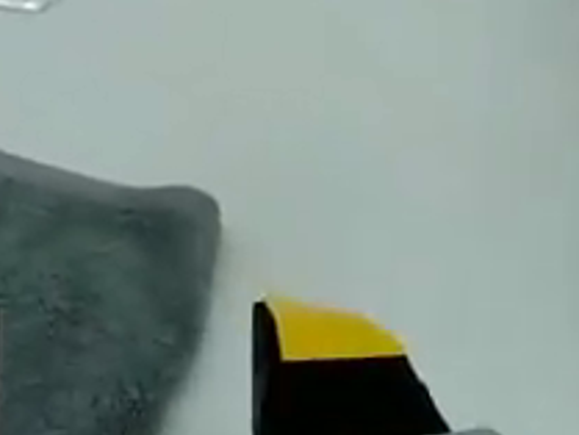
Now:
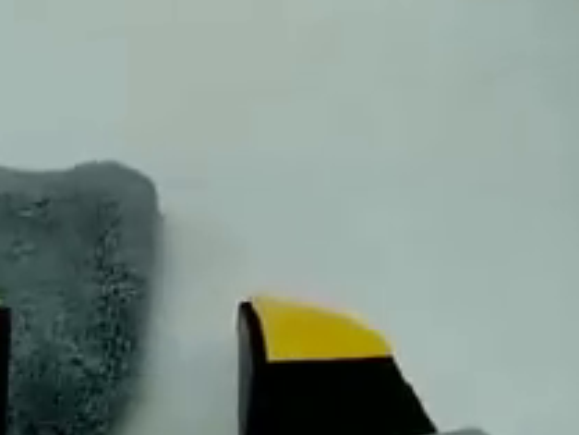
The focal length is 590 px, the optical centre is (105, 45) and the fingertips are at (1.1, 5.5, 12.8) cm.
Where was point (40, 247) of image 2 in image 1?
[122, 256]
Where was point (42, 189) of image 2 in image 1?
[128, 202]
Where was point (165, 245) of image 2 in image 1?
[222, 261]
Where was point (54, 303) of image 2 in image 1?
[133, 300]
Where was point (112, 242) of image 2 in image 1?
[181, 255]
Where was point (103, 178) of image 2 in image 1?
[181, 199]
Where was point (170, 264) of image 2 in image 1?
[225, 277]
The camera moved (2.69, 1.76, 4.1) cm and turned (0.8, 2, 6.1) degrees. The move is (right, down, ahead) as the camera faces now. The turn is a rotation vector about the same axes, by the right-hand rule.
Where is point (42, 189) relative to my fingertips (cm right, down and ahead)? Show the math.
Match in image 1: (128, 202)
Lens distortion: small
Corrected for the turn = (128, 202) rotated by (-0.8, -2, -6.1) degrees = (125, 208)
Shift in x = 125 - 42 = 83 px
Pixels from centre = 125 - 105 = 20 px
Depth = (focal length × move right - pixels from centre × move ahead) / shift = (590 × 2.69 - 20 × 4.1) / 83 = (1587.1 - 82) / 83 = 1505.1 / 83 = 18.1 cm
Right of the camera ≈ -2.0 cm
Down from the camera ≈ 4.6 cm
From the fingertips = (right, down, depth) - fingertips = (-2.0, 4.6, 18.1) - (1.1, 5.5, 12.8) = (-3.1, -0.9, 5.3) cm
Is that point where the fingertips would close? no
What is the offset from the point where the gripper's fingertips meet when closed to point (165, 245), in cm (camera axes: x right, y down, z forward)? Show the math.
Match in image 1: (222, 261)
Lens distortion: too large to triangulate
Depth ≈ 15.7 cm
Right of the camera ≈ 1.7 cm
Down from the camera ≈ 5.6 cm
From the fingertips = (right, down, depth) - fingertips = (1.7, 5.6, 15.7) - (1.1, 5.5, 12.8) = (0.6, 0.1, 2.9) cm
Is that point where the fingertips would close? no
